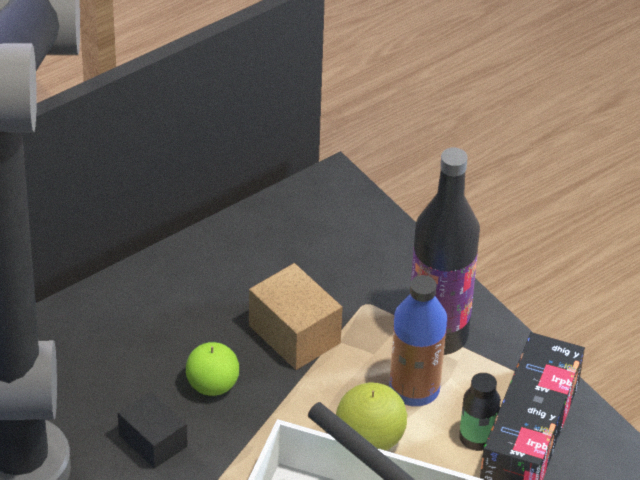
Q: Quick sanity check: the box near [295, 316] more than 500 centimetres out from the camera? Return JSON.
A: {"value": false}
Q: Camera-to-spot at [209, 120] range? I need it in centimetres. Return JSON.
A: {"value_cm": 295}
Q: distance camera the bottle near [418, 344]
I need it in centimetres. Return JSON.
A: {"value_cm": 268}
